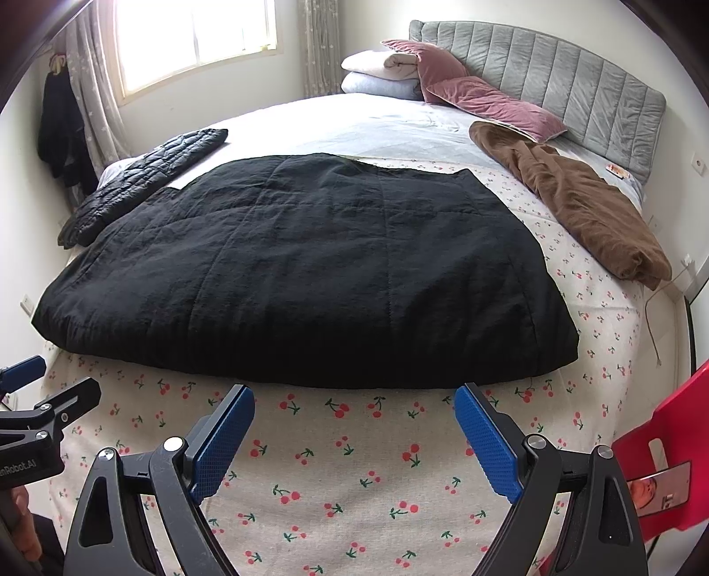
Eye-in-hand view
Q: Depth to the surface at [355, 227], please.
A: 24.4 centimetres
Q: Estimate the camera's range to the surface at [149, 258].
A: 22.9 centimetres
Q: what's the real distance the surface at [496, 107] to the surface at [460, 330]
A: 129.4 centimetres
Q: How far into the scene is the surface at [460, 330], counting from the camera?
A: 18.0 centimetres
